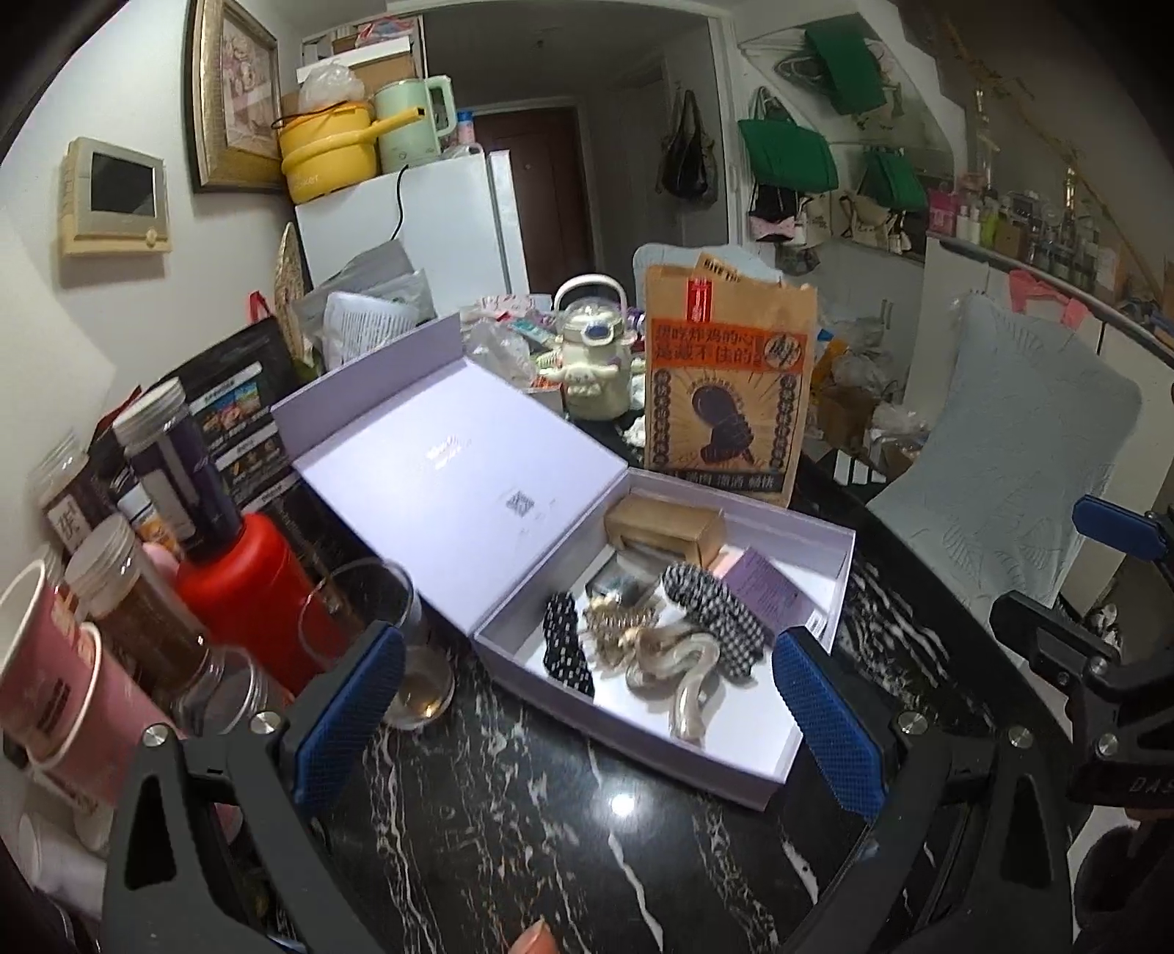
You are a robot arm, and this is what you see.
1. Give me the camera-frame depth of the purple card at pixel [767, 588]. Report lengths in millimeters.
About 320 millimeters.
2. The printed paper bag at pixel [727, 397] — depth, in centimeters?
The printed paper bag at pixel [727, 397] sits about 38.1 centimeters away.
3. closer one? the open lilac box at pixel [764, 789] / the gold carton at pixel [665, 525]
Pretty sure it's the open lilac box.
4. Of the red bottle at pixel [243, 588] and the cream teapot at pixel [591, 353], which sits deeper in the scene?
Looks like the cream teapot.
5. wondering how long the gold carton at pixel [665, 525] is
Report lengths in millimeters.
I'd put the gold carton at pixel [665, 525] at 108 millimeters.
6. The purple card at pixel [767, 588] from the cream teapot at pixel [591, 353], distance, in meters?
That's roughly 0.362 meters.
